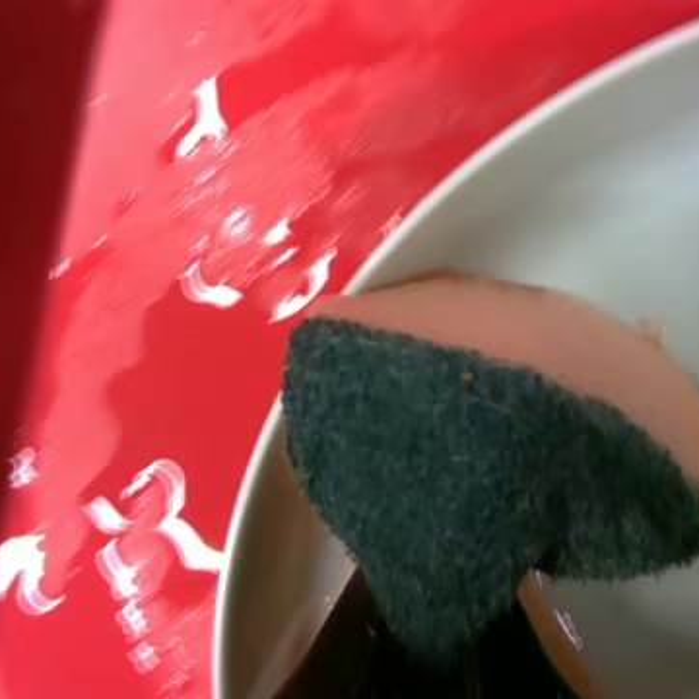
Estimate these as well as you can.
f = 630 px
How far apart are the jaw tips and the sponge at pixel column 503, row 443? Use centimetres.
3.8 centimetres

